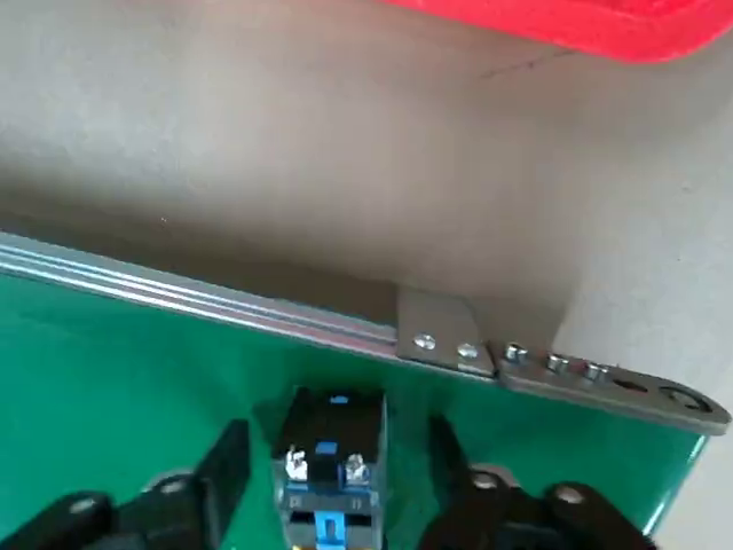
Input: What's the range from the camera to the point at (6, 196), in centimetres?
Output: 21.1
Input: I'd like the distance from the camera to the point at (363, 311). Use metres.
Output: 0.216
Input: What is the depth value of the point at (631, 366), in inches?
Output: 8.5
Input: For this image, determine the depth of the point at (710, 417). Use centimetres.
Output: 14.7
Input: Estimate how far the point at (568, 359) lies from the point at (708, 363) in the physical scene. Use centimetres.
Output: 11.1
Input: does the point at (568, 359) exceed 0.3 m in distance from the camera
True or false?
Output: False
